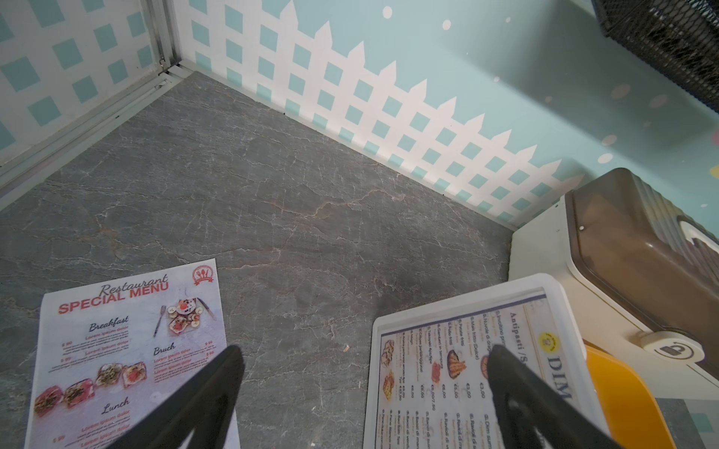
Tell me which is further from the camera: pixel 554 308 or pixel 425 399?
pixel 425 399

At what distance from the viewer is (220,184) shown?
36.0cm

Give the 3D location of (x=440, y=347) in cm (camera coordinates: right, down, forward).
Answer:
(7.5, 11.7, 24.4)

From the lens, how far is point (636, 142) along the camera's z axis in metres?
0.44

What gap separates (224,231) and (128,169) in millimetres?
140

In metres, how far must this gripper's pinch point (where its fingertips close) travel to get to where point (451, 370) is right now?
0.17

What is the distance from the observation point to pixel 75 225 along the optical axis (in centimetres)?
27.1

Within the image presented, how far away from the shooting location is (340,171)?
46.2 centimetres

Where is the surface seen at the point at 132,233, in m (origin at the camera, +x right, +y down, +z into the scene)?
(-0.264, 0.017, 0.287)

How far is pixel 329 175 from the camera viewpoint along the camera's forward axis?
0.45 metres

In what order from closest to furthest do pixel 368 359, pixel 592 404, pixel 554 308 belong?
pixel 592 404 → pixel 554 308 → pixel 368 359

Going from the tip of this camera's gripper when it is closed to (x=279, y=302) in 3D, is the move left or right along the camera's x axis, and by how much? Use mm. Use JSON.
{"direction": "left", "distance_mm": 102}

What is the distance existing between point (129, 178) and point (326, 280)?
277mm

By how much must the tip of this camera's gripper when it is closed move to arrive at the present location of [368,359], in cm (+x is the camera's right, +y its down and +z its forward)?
(0.8, 11.7, 22.2)

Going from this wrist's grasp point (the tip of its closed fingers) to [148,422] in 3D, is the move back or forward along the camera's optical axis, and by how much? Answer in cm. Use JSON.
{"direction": "back", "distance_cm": 3.4}

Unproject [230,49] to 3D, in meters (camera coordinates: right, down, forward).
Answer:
(-0.242, -0.289, 0.459)

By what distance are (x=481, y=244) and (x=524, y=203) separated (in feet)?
0.54

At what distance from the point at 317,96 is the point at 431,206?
0.30 meters

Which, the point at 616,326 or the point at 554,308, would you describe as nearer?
the point at 554,308

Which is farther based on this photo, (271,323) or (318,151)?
(318,151)

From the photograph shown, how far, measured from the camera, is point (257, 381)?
264 millimetres

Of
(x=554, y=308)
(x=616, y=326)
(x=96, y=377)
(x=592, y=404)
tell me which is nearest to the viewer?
(x=592, y=404)

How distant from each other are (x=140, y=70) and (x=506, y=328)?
65.5 cm

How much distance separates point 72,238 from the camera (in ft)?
0.87

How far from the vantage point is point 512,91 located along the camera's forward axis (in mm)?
420

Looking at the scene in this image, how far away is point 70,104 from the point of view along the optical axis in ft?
1.19

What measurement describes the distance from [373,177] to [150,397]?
40.7 centimetres
